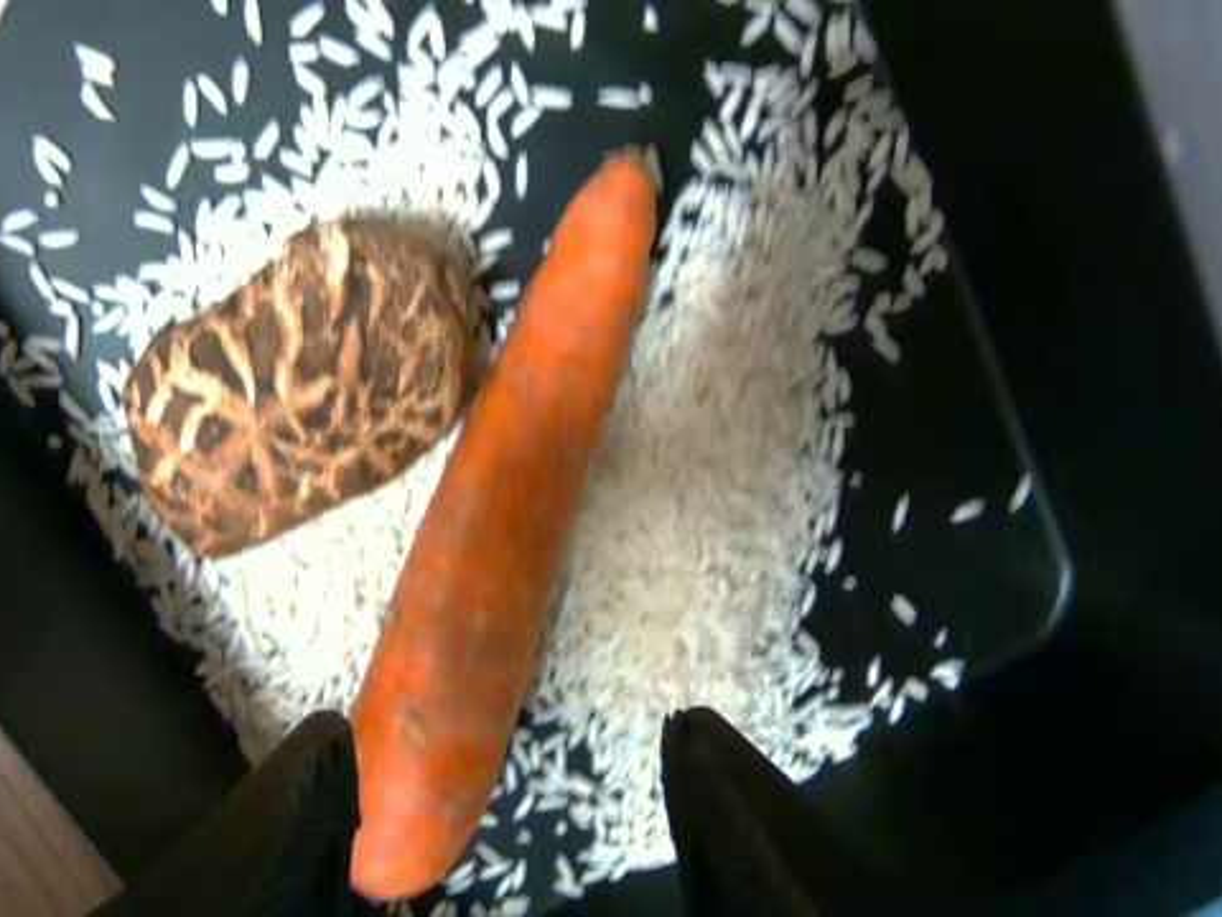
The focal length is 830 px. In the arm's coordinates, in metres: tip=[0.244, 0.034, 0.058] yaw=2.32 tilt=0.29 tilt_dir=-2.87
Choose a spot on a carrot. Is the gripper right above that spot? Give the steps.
Carrot: pixel (459, 645)
Going straight down, the gripper lands at: (470, 615)
Offset right in the image: about -0.002 m
Offset up in the image: about -0.005 m
Image right, in the arm's axes = (cos(yaw), sin(yaw)) = (cos(2.32), sin(2.32)) = (-0.681, 0.732)
Image up, in the arm's axes = (-sin(yaw), cos(yaw)) = (-0.732, -0.681)
Move = offset right * image right + offset up * image up = -0.002 * (-0.681, 0.732) + (-0.005) * (-0.732, -0.681) = (0.005, 0.002) m
Target = tip + move = (0.244, 0.034) + (0.005, 0.002) = (0.249, 0.036) m
Length of the move = sqrt(0.005^2 + 0.002^2) = 0.005 m
Lined up (within 0.02 m)? 0.005 < 0.02, so yes
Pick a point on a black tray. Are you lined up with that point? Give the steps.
Black tray: pixel (1121, 612)
Going straight down, the gripper lands at: (470, 615)
Offset right in the image: about 0.133 m
Offset up in the image: about -0.009 m
Image right, in the arm's axes = (cos(yaw), sin(yaw)) = (cos(2.32), sin(2.32)) = (-0.681, 0.732)
Image up, in the arm's axes = (-sin(yaw), cos(yaw)) = (-0.732, -0.681)
Move = offset right * image right + offset up * image up = 0.133 * (-0.681, 0.732) + (-0.009) * (-0.732, -0.681) = (-0.084, 0.103) m
Target = tip + move = (0.244, 0.034) + (-0.084, 0.103) = (0.160, 0.137) m
Length of the move = sqrt((-0.084)^2 + 0.103^2) = 0.133 m
Lined up (within 0.02 m)? 0.133 >= 0.02, so no
